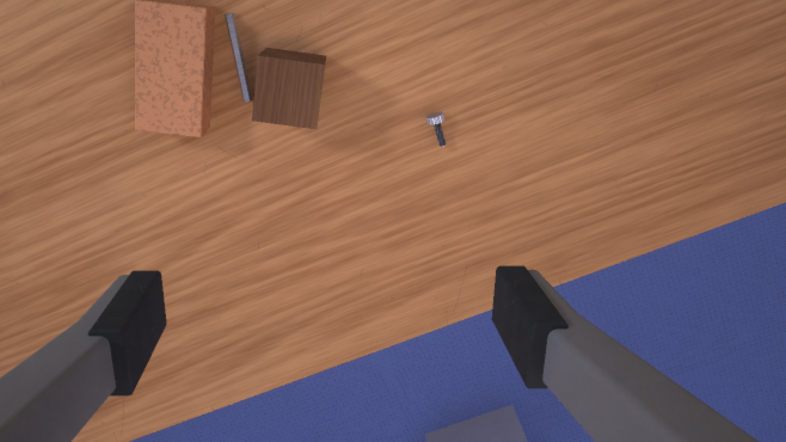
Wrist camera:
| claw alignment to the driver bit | 7.0 cm to the left / 3.3 cm up |
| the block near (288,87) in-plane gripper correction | 2.8 cm to the left / 1.5 cm up |
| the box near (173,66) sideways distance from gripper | 11.4 cm to the left |
